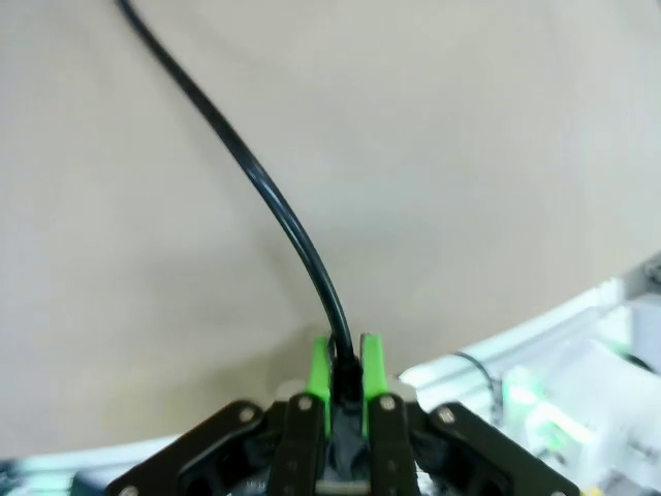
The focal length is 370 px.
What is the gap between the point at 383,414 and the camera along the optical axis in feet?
0.317

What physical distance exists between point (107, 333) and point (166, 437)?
6.3cm

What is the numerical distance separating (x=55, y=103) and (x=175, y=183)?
0.286 ft

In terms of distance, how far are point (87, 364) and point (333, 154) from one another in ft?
0.544

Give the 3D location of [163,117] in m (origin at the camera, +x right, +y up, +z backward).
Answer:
(-0.081, 0.068, -0.161)

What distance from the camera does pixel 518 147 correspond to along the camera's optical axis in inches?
7.87

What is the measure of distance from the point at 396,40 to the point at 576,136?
14.1 cm

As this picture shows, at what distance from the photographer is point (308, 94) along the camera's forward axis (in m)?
0.174

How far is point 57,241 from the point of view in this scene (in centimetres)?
15.3

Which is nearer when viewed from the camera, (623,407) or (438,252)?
(438,252)

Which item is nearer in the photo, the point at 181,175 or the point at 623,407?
the point at 181,175

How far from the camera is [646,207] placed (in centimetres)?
23.2

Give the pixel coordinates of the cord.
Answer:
(263, 190)

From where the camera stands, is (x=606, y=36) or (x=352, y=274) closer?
(x=352, y=274)

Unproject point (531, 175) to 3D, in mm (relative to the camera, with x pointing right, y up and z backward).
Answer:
(122, 50, -203)

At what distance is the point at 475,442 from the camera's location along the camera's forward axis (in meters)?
0.085

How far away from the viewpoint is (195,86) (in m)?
0.158

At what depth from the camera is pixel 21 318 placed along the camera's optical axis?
5.89 inches
